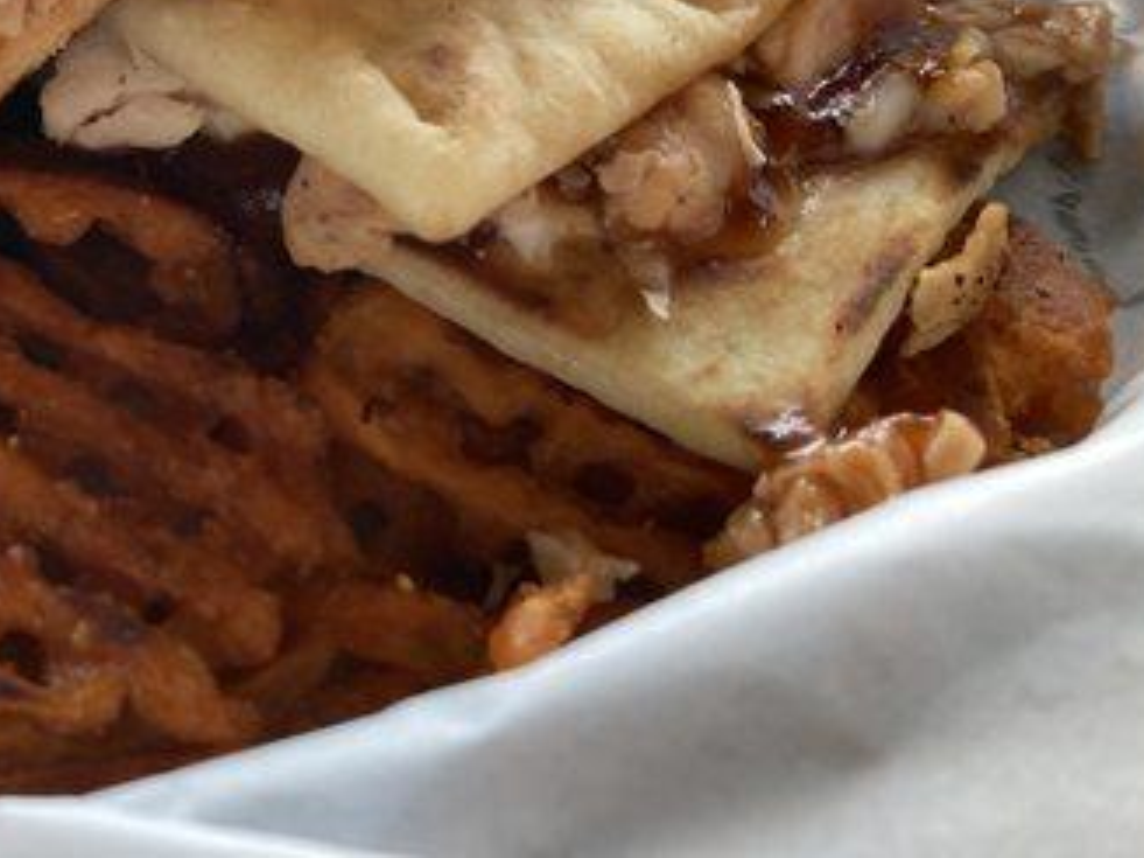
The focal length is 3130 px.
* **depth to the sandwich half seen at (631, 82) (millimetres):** 292
